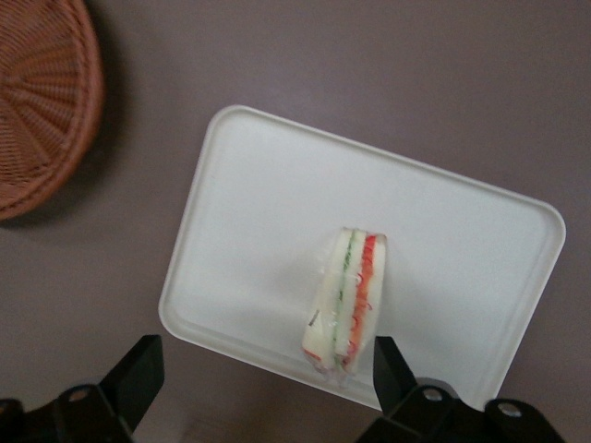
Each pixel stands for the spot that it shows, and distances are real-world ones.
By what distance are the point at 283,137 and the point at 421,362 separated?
28.4 cm

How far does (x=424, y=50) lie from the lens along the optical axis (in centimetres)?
35.6

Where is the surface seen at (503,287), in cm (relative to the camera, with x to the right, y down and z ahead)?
(21.5, 6.4, 37.3)

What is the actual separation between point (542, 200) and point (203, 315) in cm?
38.0

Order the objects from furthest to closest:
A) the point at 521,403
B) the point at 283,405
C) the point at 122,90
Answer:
the point at 283,405, the point at 122,90, the point at 521,403

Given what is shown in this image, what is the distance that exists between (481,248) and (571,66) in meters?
0.194

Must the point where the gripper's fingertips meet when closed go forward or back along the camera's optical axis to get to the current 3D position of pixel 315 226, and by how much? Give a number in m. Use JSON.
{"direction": "forward", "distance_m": 0.221}

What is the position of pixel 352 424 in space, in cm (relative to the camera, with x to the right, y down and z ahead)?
(6.2, 22.7, 40.8)

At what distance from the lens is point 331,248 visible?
1.265 ft

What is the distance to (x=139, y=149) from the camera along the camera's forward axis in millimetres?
392

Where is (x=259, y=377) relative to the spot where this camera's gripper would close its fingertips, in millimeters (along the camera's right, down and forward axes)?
(-32, 122, 248)

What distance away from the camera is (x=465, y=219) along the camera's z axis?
36.9 centimetres

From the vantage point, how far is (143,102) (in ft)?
1.266

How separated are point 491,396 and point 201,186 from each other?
0.388m

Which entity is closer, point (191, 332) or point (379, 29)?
point (379, 29)

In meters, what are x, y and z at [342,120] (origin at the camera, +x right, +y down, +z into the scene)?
(0.046, -0.110, 0.371)

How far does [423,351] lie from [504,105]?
26.8 cm

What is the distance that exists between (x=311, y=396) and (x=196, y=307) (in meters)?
0.166

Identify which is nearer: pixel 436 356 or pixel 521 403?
pixel 521 403

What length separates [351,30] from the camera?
1.182 feet

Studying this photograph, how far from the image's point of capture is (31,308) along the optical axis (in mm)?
427

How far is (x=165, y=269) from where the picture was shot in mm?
407

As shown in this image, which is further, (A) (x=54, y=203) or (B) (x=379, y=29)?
(A) (x=54, y=203)

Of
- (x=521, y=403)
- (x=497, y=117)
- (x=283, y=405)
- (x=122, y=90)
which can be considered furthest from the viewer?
(x=283, y=405)

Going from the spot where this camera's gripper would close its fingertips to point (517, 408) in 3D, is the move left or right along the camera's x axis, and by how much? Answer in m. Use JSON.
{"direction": "right", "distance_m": 0.070}

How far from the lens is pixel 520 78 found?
1.152 feet

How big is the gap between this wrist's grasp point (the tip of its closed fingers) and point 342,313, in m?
0.150
